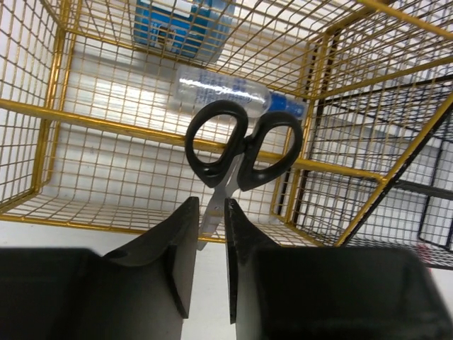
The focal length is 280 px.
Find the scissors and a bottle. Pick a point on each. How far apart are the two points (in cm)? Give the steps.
Scissors: pixel (231, 173), depth ≈ 17.4 cm
Bottle: pixel (200, 86), depth ≈ 25.8 cm
Gap in the image plane ≈ 8.4 cm
Depth gap = 25.8 - 17.4 = 8.4 cm
Total distance = √(gap in the image plane² + depth gap²) = √(8.4² + 8.4²) = 11.9 cm
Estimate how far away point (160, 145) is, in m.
0.302
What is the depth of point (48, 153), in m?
0.272
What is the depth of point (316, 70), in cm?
31.6
